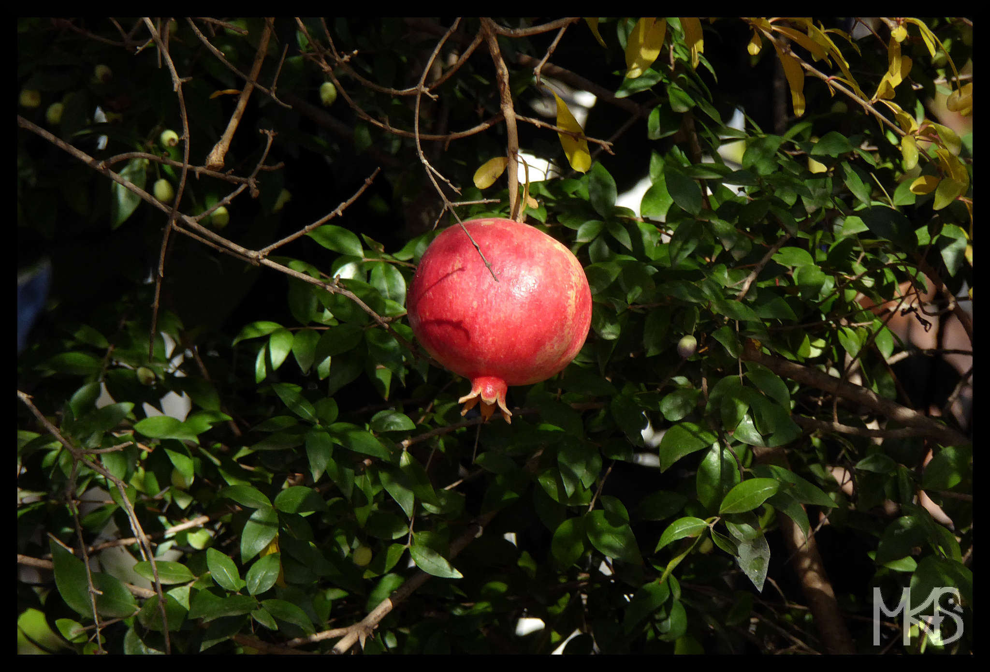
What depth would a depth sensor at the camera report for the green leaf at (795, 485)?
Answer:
Around 62.6 cm.
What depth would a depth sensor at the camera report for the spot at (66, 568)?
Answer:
Around 63.5 cm.
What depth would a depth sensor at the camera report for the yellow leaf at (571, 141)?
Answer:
Around 58.4 cm.
